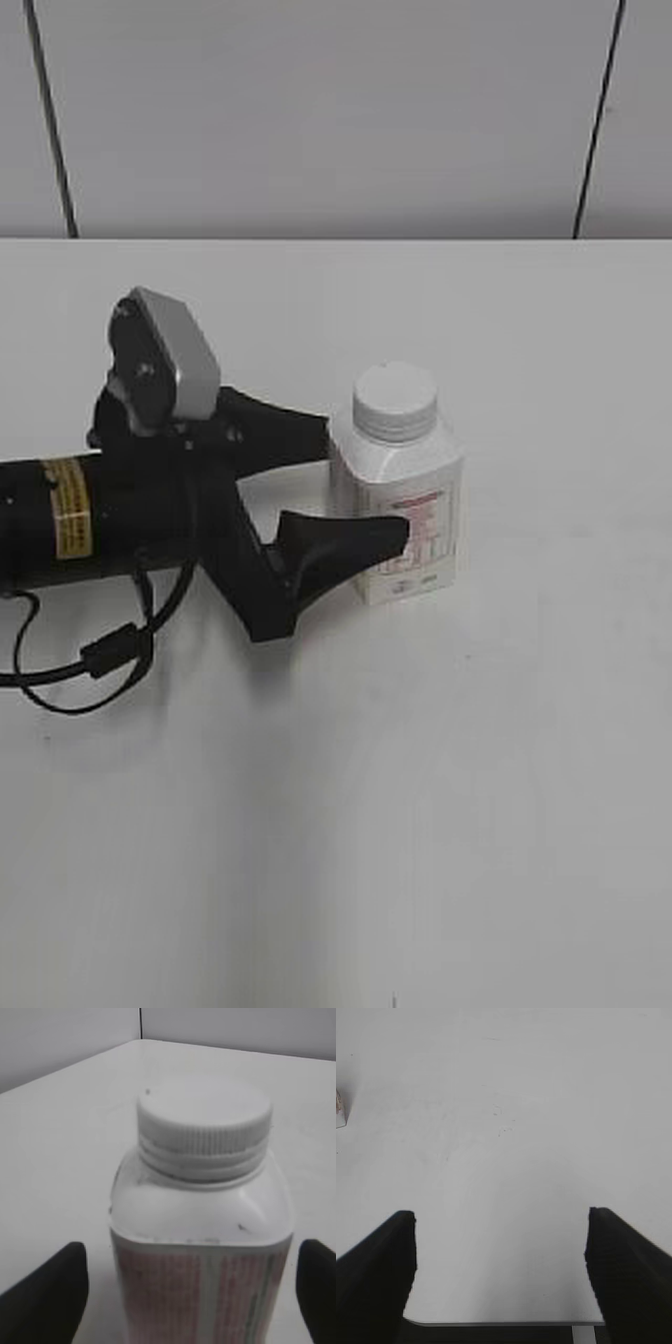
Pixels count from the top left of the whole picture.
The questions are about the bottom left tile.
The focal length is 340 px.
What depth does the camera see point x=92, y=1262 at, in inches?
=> ~8.6 in
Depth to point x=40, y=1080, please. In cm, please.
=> ~52.6 cm
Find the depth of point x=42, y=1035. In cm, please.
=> ~52.8 cm
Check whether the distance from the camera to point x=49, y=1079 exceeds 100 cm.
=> No
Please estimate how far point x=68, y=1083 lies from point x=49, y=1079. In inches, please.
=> ~1.6 in
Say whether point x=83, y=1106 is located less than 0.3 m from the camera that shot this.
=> No
